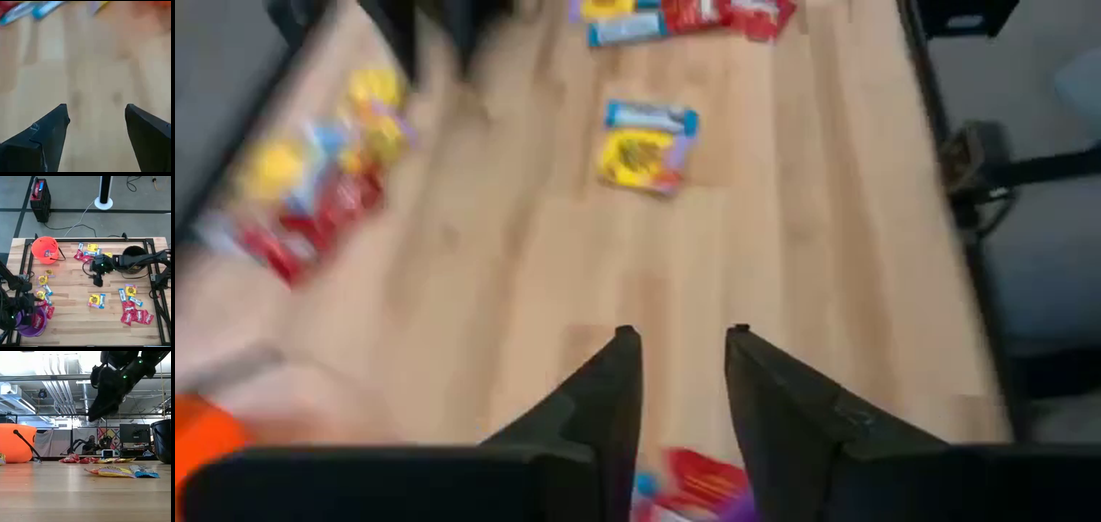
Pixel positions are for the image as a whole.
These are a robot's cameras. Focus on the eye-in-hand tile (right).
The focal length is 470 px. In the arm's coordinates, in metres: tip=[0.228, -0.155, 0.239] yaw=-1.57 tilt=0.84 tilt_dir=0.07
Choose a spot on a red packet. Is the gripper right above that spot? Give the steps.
Red packet: at (701, 479)
Going straight down, the gripper lands at: (685, 458)
Gap right in the picture ≈ 0.010 m
Gap up in the picture ≈ -0.013 m
Picture right, in the arm's axes = (cos(yaw), sin(yaw)) = (cos(-1.57), sin(-1.57)) = (0.001, -1.000)
Picture up, in the arm's axes = (-sin(yaw), cos(yaw)) = (1.000, 0.001)
Move = gap right × picture right + gap up × picture up = 0.010 × (0.001, -1.000) + (-0.013) × (1.000, 0.001) = (-0.013, -0.010) m
Target = tip + move = (0.228, -0.155) + (-0.013, -0.010) = (0.215, -0.165) m
Distance to move = √((-0.013)² + (-0.010)²) = 0.016 m
Lined up (within 0.02 m)? 0.016 < 0.02, so yes
